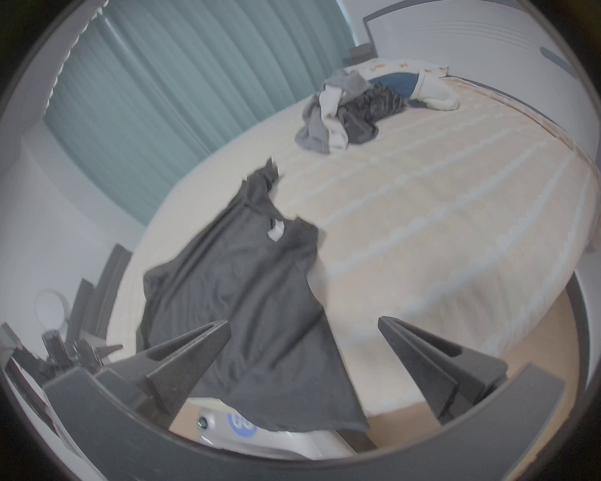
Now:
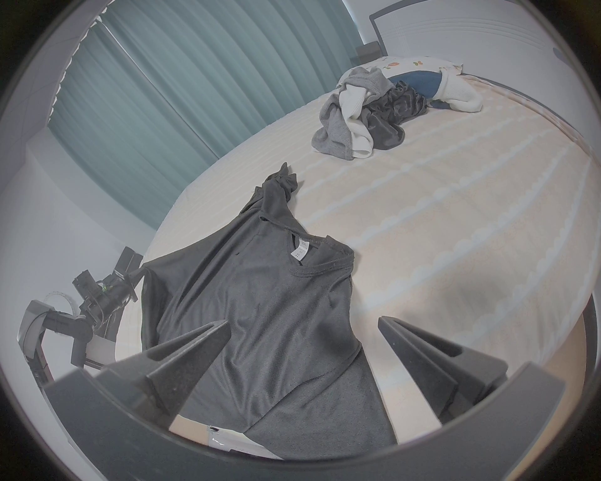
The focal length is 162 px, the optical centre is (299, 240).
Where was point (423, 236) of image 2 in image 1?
[382, 215]
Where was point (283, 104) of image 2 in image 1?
[275, 102]
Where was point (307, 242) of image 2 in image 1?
[281, 223]
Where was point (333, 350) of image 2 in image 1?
[298, 312]
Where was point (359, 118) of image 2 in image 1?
[336, 116]
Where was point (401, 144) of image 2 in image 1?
[374, 139]
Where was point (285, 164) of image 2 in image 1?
[269, 159]
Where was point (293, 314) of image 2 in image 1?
[267, 284]
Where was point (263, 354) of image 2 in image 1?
[241, 321]
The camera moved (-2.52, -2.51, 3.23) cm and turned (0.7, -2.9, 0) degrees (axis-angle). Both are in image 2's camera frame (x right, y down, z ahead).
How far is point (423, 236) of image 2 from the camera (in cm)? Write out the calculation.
In image 1: (382, 215)
Lens distortion: too large to triangulate
Estimated depth ~ 16.0 cm
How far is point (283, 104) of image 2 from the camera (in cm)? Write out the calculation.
In image 1: (275, 102)
Lens distortion: too large to triangulate
Estimated depth ~ 116.3 cm
